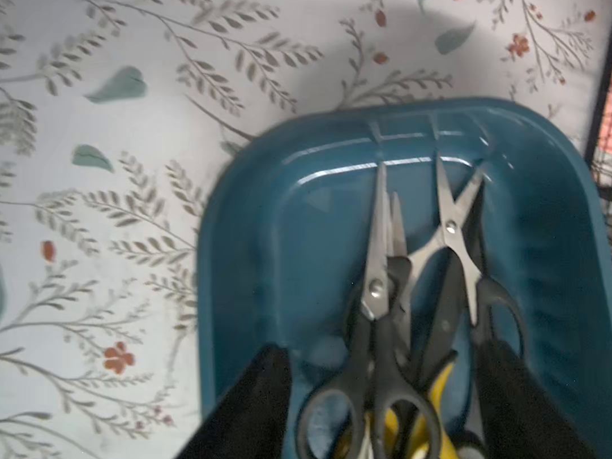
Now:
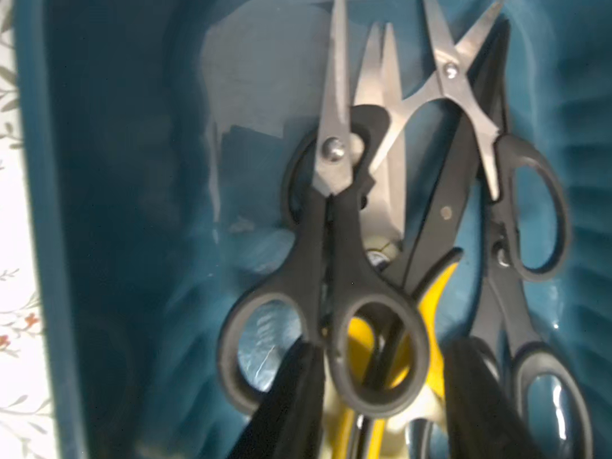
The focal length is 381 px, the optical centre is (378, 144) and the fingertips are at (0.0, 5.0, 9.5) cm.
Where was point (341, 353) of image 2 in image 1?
[380, 436]
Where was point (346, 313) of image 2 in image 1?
[384, 407]
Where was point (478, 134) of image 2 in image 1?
[466, 275]
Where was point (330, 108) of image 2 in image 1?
[374, 259]
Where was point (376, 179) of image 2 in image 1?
[403, 308]
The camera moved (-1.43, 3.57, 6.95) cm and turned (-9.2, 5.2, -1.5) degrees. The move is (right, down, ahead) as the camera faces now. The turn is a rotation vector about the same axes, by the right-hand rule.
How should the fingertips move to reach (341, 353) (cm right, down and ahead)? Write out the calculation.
Match in image 1: (380, 436)
Lens distortion: small
With the camera's turn undone = (380, 436) rotated by (9.2, -5.2, 1.5) degrees = (341, 349)
Shift in y = 349 - 353 = -4 px, too small to triangulate
Estimated depth ~ 10.4 cm
Right of the camera ~ -1.0 cm
Down from the camera ~ 5.3 cm
From the fingertips = (right, down, depth) - fingertips = (-1.0, 5.3, 10.4) - (0.0, 5.0, 9.5) = (-1.0, 0.3, 0.9) cm
Between the fingers? maybe
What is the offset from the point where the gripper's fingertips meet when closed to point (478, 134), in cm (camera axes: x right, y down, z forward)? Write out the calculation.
Match in image 1: (466, 275)
Lens distortion: small, but non-square pixels can throw off triangulation
Estimated depth ~ 14.2 cm
Right of the camera = (x - centre x) * depth / focal length = (478 - 378) * 14.2 / 381 = 3.7 cm
Down from the camera = (y - centre y) * depth / focal length = (134 - 144) * 14.2 / 381 = -0.4 cm
From the fingertips = (right, down, depth) - fingertips = (3.7, -0.4, 14.2) - (0.0, 5.0, 9.5) = (3.7, -5.4, 4.7) cm
Between the fingers? no
